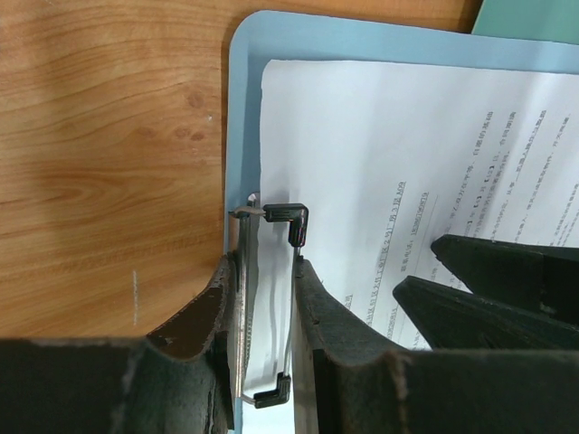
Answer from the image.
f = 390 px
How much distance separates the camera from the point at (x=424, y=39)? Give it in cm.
About 15.0 cm.
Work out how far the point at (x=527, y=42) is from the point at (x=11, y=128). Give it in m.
About 0.199 m.
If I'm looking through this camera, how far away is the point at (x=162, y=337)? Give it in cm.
About 7.4 cm.
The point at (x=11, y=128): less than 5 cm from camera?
No.
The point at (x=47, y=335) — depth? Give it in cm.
About 12.9 cm.
